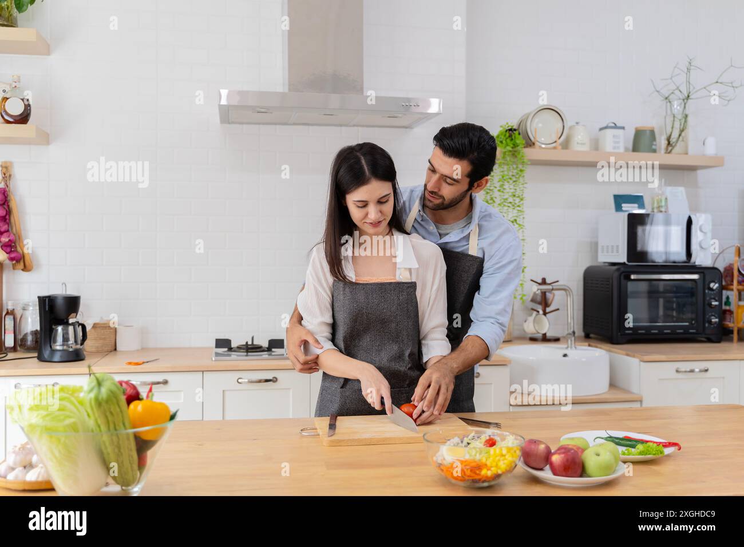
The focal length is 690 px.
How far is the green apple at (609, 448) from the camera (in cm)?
146.4
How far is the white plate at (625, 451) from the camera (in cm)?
181.7
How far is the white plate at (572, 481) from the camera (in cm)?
143.8
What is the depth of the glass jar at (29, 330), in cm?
349.4
